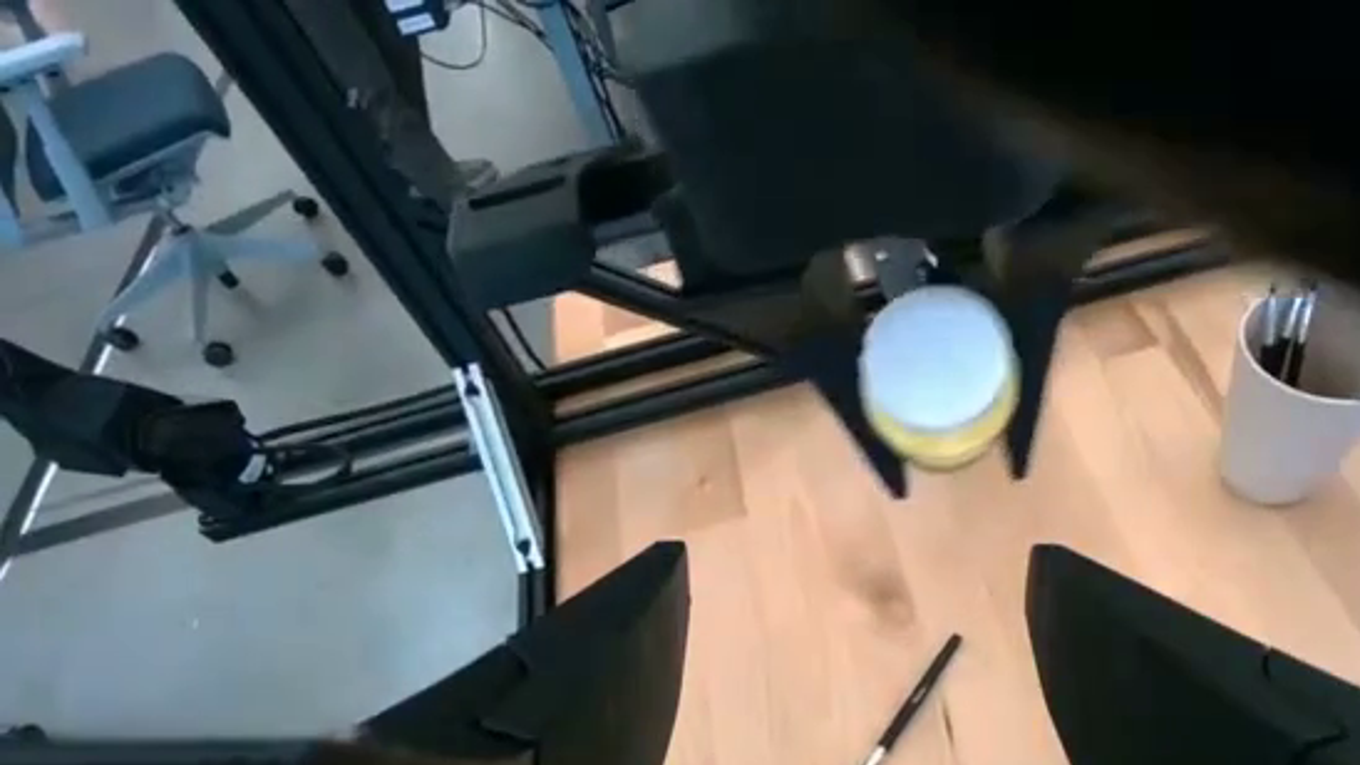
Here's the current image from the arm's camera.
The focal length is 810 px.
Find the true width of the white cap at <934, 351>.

2.8 cm

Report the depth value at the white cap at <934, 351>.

15.1 cm

